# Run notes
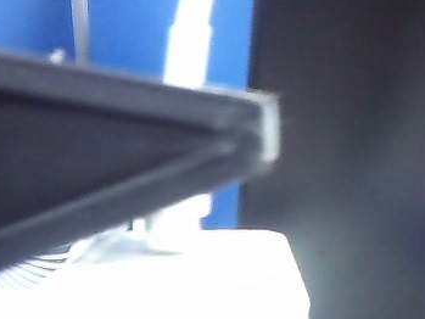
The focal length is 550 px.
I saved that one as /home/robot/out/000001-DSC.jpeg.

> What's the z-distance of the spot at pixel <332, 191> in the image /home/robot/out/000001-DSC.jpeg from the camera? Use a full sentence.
The spot at pixel <332, 191> in the image /home/robot/out/000001-DSC.jpeg is at a depth of 38.1 centimeters.
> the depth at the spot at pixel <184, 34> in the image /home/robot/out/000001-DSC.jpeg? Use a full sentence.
The image puts the spot at pixel <184, 34> in the image /home/robot/out/000001-DSC.jpeg at a depth of 8.3 centimeters.
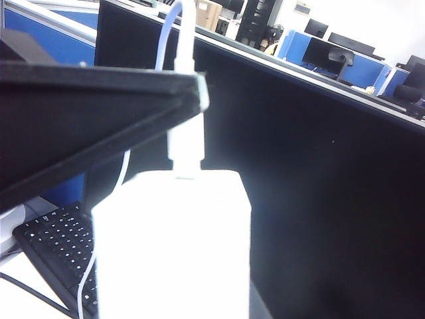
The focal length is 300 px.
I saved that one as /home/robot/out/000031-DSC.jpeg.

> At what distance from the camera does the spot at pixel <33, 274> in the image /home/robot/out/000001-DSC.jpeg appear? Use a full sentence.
The distance between the camera and the spot at pixel <33, 274> in the image /home/robot/out/000001-DSC.jpeg comes out to 56.0 centimeters.
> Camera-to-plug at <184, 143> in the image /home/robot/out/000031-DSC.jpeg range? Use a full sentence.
From the look of it, the plug at <184, 143> in the image /home/robot/out/000031-DSC.jpeg is 9.0 centimeters from the camera.
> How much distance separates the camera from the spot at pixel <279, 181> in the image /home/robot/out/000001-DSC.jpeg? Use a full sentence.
The spot at pixel <279, 181> in the image /home/robot/out/000001-DSC.jpeg has a depth from the camera of 41.1 centimeters.
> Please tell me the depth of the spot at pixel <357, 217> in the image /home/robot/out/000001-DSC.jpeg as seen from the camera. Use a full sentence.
The spot at pixel <357, 217> in the image /home/robot/out/000001-DSC.jpeg sits 37.5 centimeters from the camera.
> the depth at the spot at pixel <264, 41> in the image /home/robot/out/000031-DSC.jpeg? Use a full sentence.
Looking through the camera, the spot at pixel <264, 41> in the image /home/robot/out/000031-DSC.jpeg is about 370.6 centimeters away.
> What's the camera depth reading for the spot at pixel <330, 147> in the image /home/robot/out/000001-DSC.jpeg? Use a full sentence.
From where the picture was taken, the spot at pixel <330, 147> in the image /home/robot/out/000001-DSC.jpeg is about 36.8 centimeters away.
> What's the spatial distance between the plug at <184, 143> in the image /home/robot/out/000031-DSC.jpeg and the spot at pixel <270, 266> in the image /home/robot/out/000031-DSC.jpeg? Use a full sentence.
The plug at <184, 143> in the image /home/robot/out/000031-DSC.jpeg and the spot at pixel <270, 266> in the image /home/robot/out/000031-DSC.jpeg are 38.4 centimeters apart.
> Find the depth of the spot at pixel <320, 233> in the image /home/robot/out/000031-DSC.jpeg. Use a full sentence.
In camera coordinates, the spot at pixel <320, 233> in the image /home/robot/out/000031-DSC.jpeg has a depth of 37.8 centimeters.
